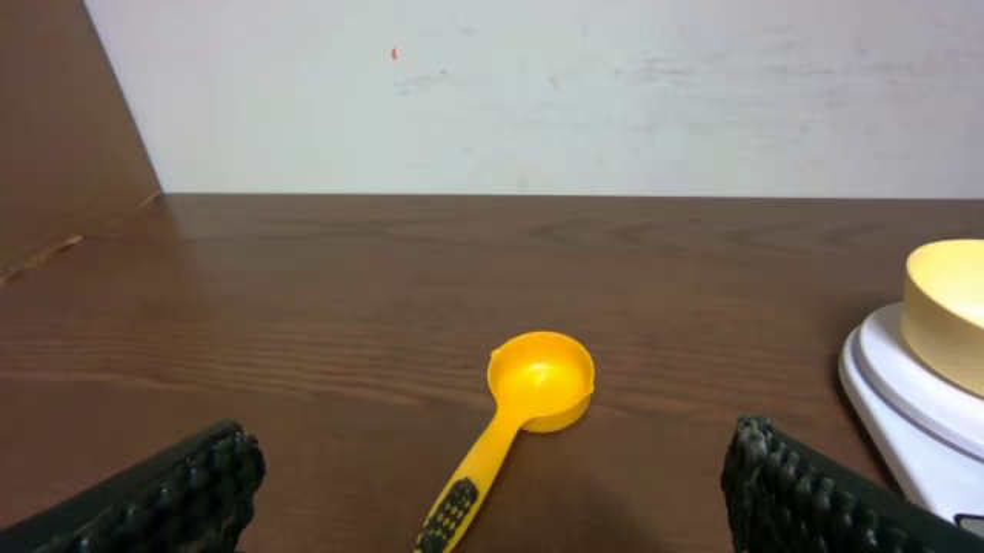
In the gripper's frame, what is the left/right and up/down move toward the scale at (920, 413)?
223 millimetres right, 106 millimetres down.
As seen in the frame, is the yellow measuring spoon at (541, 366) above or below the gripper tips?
Above.
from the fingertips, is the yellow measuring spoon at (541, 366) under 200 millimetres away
No.
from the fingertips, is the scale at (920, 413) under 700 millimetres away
Yes.
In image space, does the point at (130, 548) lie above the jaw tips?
No.
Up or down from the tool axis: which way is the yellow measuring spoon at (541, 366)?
Down.
